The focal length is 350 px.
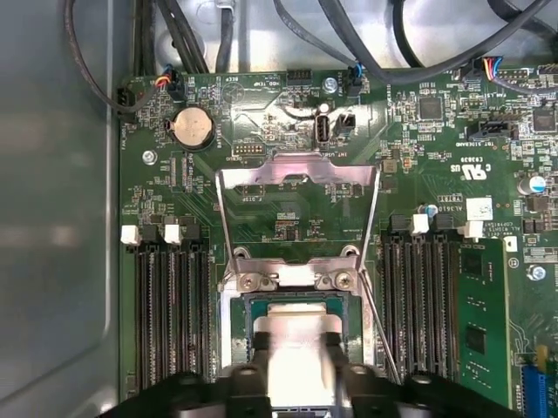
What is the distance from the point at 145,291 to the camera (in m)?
0.173

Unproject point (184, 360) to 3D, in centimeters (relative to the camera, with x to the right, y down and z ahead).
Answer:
(-4.6, 7.4, 17.2)

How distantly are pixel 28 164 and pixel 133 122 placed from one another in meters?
0.070

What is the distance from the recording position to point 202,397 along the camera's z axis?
9.8cm

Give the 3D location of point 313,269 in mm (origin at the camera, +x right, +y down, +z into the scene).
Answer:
(18, 27, 167)

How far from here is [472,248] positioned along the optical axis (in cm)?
15.6

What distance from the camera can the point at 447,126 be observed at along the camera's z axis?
17.7 cm

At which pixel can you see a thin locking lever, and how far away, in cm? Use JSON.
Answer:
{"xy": [377, 317], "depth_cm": 17.1}

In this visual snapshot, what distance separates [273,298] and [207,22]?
0.162 meters

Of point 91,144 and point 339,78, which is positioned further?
point 339,78

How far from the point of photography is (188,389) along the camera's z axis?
10.1cm

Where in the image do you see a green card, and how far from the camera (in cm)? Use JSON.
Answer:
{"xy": [483, 334], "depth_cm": 14.9}

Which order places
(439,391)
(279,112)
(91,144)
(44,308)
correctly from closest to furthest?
(439,391), (44,308), (91,144), (279,112)

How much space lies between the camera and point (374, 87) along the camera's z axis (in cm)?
17.9

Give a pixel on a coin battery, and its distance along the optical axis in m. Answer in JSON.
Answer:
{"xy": [191, 128], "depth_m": 0.174}

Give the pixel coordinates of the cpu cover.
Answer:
(296,168)

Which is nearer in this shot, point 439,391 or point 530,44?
point 439,391

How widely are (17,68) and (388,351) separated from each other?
0.629ft

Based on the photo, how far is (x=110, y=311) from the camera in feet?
0.556

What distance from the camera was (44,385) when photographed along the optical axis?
0.409ft

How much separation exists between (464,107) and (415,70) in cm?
3.3
